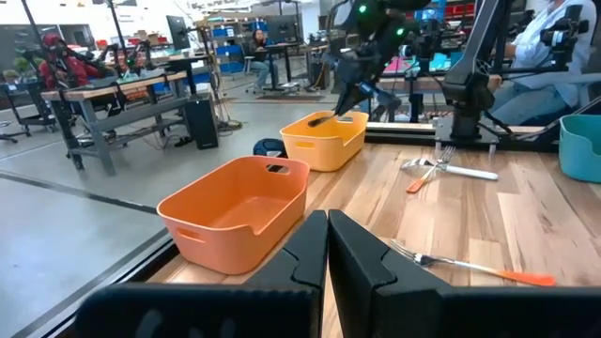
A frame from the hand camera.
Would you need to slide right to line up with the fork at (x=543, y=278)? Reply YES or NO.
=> YES
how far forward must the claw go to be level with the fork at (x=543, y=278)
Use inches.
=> Roughly 6.6 inches.
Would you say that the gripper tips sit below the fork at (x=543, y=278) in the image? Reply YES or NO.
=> NO.
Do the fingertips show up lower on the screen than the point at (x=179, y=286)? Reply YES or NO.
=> NO.
